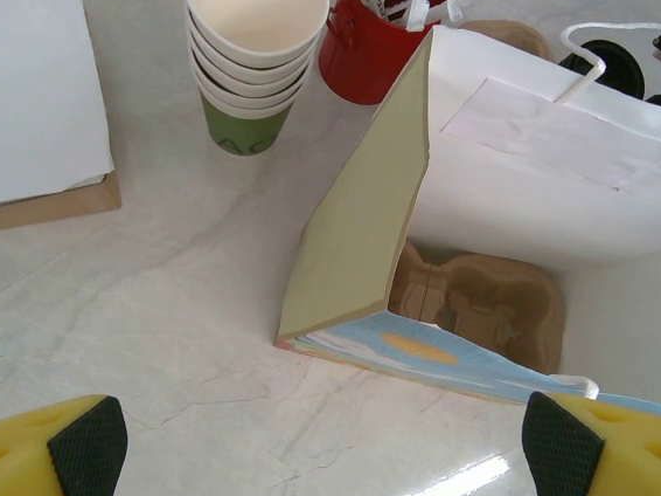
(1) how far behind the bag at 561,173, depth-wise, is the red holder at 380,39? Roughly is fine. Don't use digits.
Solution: Five inches.
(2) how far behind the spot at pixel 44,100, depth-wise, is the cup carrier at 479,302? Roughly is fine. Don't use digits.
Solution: Three inches.
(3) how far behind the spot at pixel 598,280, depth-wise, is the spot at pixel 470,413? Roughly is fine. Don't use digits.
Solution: Three inches.
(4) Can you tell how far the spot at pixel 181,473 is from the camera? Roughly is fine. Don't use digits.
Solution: Fourteen inches.
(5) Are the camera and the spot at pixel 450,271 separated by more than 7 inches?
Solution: Yes.
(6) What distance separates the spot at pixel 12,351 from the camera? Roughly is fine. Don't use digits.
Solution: Fourteen inches.
